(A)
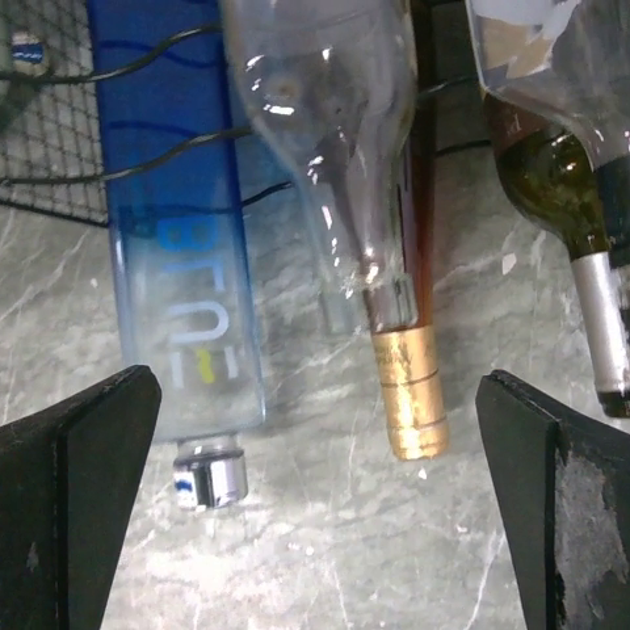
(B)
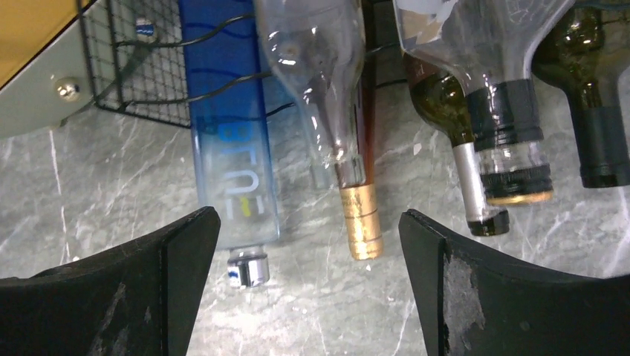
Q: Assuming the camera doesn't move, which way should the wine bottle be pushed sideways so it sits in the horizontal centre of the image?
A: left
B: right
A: A: left
